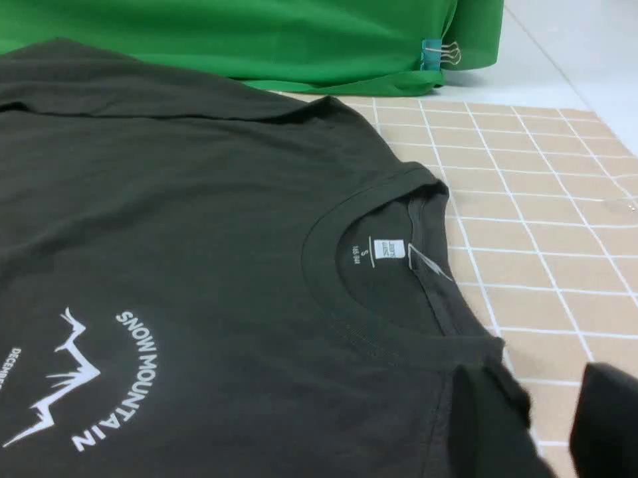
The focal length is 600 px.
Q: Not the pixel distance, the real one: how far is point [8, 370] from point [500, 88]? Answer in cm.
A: Around 59.0 cm.
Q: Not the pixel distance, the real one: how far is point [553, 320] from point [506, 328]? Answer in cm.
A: Around 3.2 cm.
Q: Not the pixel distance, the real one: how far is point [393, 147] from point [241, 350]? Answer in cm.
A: Around 28.6 cm.
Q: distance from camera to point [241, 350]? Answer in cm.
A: Somewhere near 32.4 cm.
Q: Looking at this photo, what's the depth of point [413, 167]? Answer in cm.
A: Around 49.0 cm.
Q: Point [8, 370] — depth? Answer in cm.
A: Around 30.0 cm.
